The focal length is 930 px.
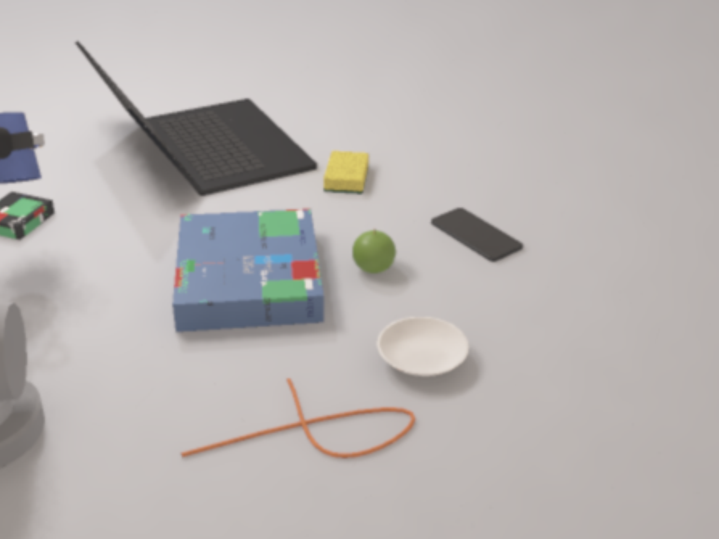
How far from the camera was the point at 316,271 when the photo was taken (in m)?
1.29

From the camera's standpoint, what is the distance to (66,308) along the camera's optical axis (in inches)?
50.99

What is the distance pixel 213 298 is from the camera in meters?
1.24

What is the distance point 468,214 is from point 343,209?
20.6 cm

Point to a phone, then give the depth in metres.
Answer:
(476, 234), 1.452 metres

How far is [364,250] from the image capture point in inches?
52.63

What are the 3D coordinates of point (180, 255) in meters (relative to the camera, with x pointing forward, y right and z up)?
(1.324, -0.254, 0.021)

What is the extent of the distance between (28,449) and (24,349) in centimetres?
11.2

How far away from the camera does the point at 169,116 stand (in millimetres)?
1788

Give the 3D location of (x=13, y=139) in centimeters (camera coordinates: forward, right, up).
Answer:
(123.8, -46.0, 17.4)

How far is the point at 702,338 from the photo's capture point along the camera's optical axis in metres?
1.25

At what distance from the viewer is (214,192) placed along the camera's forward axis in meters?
1.56

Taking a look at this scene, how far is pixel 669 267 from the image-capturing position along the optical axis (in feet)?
4.57

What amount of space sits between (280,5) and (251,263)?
1277 mm

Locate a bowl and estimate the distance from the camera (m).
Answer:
(422, 346), 1.225 m

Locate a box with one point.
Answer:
(15, 214)
